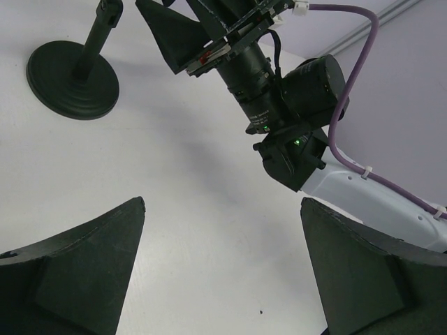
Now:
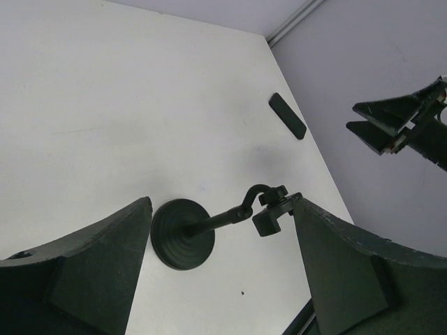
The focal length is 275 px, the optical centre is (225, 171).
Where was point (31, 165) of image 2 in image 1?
[82, 156]
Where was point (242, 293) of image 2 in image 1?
[261, 312]
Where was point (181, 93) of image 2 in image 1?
[223, 104]
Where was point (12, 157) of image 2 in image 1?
[67, 146]
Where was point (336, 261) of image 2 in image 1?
on the gripper
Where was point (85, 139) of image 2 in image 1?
[133, 137]
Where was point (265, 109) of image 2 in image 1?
hidden
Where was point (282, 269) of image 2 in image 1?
[301, 293]
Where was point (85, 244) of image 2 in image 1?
on the gripper
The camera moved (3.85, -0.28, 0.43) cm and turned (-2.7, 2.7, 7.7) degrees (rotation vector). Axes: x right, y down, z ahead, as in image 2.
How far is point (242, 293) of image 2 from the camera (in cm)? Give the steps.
In image 1: (261, 312)
Lens distortion: small
Without the rotation = (261, 312) rotated by (2.7, -2.7, -7.7) degrees = (264, 290)
Disparity in x = 264 - 242 = 22 px
Pixels from centre = 264 - 225 = 39 px
Depth = (focal length * move right - pixels from centre * move ahead) / disparity = (275 * 3.85 - 39 * 0.43) / 22 = (1058.75 - 16.77) / 22 = 1041.98 / 22 = 47.4 cm
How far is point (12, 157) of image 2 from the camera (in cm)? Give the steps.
In image 1: (67, 146)
Lens distortion: small
Without the rotation = (67, 146) rotated by (2.7, -2.7, -7.7) degrees = (46, 155)
Disparity in x = 46 - 12 = 34 px
Pixels from centre = 46 - 225 = -179 px
Depth = (focal length * move right - pixels from centre * move ahead) / disparity = (275 * 3.85 - (-179) * 0.43) / 34 = (1058.75 - (-76.97)) / 34 = 1135.72 / 34 = 33.4 cm
